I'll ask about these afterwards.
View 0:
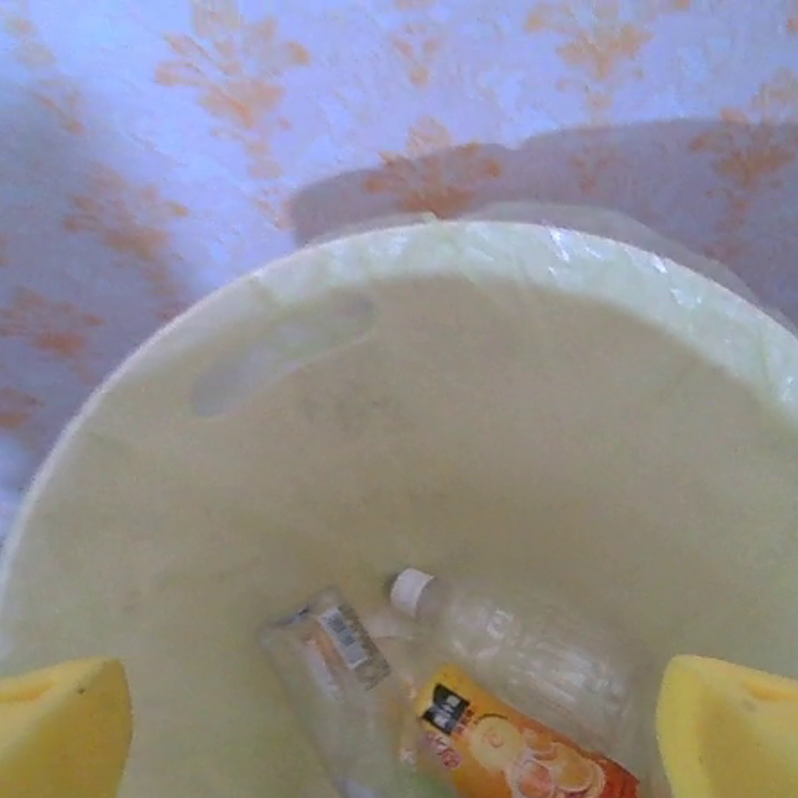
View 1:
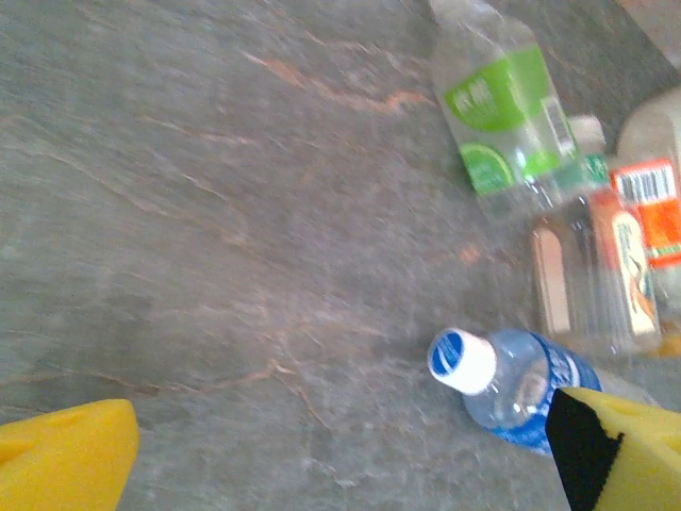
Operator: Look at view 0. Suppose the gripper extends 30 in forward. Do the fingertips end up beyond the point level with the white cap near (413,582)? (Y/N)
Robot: Y
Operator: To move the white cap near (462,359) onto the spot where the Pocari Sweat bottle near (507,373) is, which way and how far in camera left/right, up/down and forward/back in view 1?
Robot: Right 1.1 in, down 0.4 in, forward 0.5 in
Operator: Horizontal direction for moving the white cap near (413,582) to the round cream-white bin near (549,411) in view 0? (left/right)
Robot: Right
